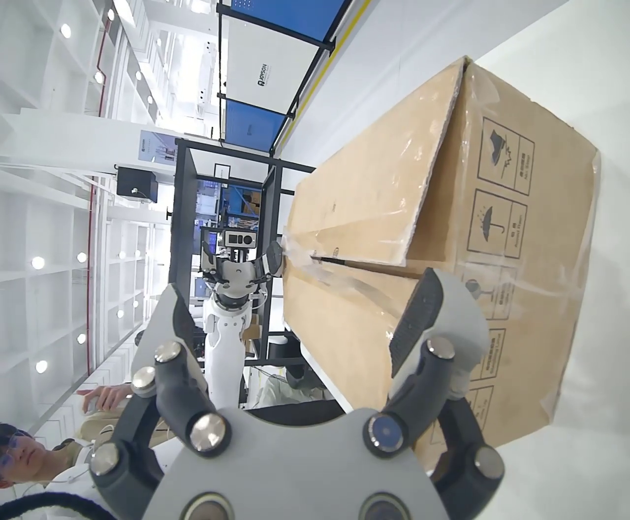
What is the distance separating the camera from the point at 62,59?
2.908 metres

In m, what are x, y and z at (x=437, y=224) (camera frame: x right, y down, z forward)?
(0.074, -0.018, 0.131)

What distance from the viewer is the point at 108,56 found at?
3.650 meters

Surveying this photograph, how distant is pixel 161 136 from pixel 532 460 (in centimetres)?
395.6

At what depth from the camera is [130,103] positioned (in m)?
4.128

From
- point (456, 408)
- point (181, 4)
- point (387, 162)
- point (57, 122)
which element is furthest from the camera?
point (181, 4)

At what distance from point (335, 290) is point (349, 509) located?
7.78 inches

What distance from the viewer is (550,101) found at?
0.195 m

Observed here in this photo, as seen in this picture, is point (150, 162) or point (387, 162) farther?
point (150, 162)

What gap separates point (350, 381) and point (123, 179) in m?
4.040

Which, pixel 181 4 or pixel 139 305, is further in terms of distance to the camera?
pixel 139 305

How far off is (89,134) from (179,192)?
3387 mm

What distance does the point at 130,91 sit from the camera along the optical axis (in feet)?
13.446

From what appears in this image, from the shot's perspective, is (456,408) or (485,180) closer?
(456,408)

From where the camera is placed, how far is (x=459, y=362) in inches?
3.00

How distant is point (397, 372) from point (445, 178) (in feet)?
0.345

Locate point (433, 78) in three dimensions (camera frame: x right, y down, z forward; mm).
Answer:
(77, -109, 134)

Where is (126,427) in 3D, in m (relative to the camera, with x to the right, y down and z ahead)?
(-0.052, 0.049, 0.065)

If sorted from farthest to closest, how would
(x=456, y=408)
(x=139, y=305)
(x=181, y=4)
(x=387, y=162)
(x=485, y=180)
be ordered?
(x=139, y=305) → (x=181, y=4) → (x=387, y=162) → (x=485, y=180) → (x=456, y=408)

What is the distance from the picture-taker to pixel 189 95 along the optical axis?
464.7cm

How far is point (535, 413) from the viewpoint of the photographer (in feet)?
0.562

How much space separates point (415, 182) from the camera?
13.5 centimetres

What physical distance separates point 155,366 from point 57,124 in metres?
4.362
